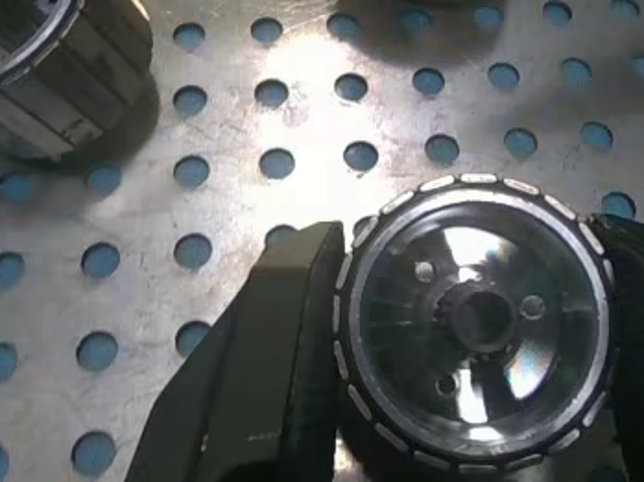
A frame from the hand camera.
From the viewpoint of this photo, the spot at [357, 248] is 10 centimeters away.
From the viewpoint of this photo, the spot at [292, 320] is 8 centimeters away.
From the camera's viewpoint, the closer of the spot at [543, 248] and the spot at [166, 141] is the spot at [543, 248].
Judging by eye, the roller at [477, 349] is 10 centimeters from the camera.
Judging by eye, the spot at [576, 335] is 10 centimeters from the camera.
Going straight from the spot at [35, 277] to the spot at [543, 248] covers 8 centimeters.
